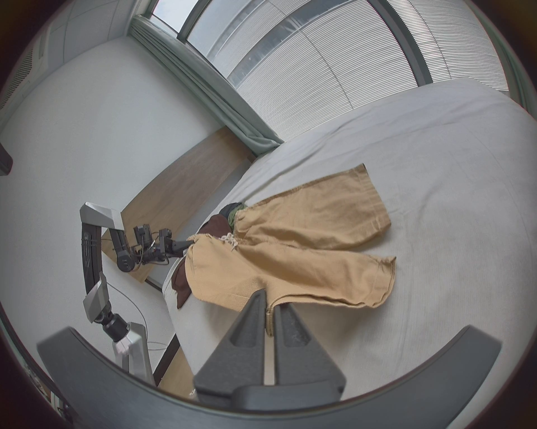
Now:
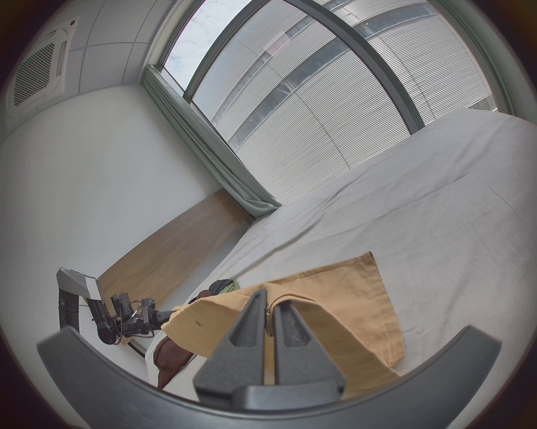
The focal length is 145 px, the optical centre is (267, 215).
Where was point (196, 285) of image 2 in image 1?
[206, 214]
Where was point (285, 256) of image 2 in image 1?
[290, 177]
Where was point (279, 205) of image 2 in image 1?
[282, 142]
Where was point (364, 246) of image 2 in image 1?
[358, 161]
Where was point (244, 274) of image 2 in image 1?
[251, 197]
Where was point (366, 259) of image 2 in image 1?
[360, 168]
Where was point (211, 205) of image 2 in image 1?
[214, 143]
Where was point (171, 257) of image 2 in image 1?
[179, 193]
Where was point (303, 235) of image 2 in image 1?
[306, 160]
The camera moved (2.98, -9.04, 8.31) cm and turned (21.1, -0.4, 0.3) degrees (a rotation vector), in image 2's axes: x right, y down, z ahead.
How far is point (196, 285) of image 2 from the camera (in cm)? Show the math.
Same point in image 1: (206, 214)
Lens distortion: too large to triangulate
Depth by eye ≈ 89.8 cm
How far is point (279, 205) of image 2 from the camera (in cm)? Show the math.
Same point in image 1: (282, 142)
Lens distortion: small
With the camera's turn undone = (282, 142) rotated by (-21.1, 0.4, -0.3) degrees = (281, 201)
Disparity in y = 201 - 205 = -4 px, too small to triangulate
Depth by eye ≈ 133.8 cm
